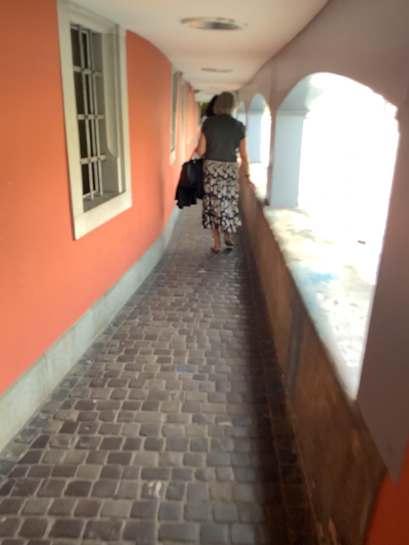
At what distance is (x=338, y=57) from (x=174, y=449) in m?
1.84

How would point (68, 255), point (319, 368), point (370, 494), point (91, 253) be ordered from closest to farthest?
point (370, 494) → point (319, 368) → point (68, 255) → point (91, 253)

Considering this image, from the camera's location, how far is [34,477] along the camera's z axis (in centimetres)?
188

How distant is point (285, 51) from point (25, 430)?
2.98m

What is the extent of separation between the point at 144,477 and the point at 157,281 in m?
2.29

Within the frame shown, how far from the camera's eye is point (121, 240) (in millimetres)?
3416

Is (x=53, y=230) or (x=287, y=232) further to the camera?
(x=287, y=232)

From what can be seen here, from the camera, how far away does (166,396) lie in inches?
95.8

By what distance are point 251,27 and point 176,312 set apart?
6.59ft

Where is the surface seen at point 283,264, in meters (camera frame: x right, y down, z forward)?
(0.53, -0.02, 3.00)

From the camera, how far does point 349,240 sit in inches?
124

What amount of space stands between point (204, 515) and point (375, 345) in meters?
1.00

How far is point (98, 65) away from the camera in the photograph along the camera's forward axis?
3148 mm

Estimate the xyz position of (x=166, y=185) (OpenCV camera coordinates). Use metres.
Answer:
(-0.38, -0.83, 4.56)

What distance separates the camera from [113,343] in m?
2.94

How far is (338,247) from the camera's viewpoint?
10.0 feet

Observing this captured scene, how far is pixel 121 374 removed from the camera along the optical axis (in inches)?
103

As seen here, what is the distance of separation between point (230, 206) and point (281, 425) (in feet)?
9.14

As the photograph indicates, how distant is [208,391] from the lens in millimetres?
2479

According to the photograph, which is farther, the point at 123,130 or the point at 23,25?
the point at 123,130

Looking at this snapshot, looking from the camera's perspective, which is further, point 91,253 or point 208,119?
point 208,119

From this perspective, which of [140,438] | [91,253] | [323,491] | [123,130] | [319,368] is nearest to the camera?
[323,491]

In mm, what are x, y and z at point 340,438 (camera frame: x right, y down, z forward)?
(444, 557, 1453)
